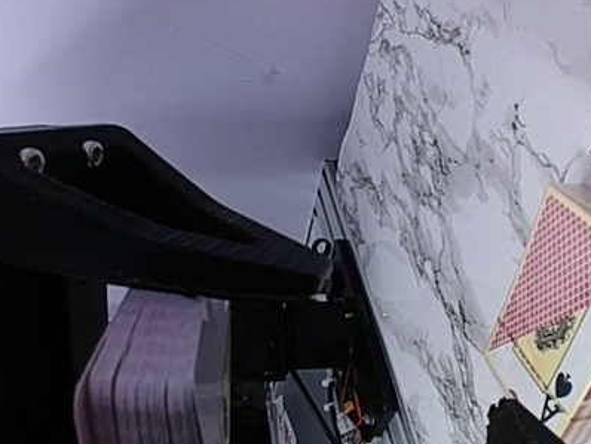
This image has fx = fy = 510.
Give me the range from the camera to point x=400, y=80. Answer in a sentence.
Measured from the camera, point x=400, y=80 is 15.4 inches away.

am i right that point x=472, y=395 is further from camera than point x=98, y=250
Yes.

For this image, determine the depth of point x=245, y=73. Answer in a sentence.
From the viewpoint of this photo, point x=245, y=73 is 20.4 inches away.

which is nearer, point x=438, y=3 or point x=5, y=172
Answer in a sentence.
Weighing point x=438, y=3 against point x=5, y=172 for camera distance, the nearer is point x=5, y=172.

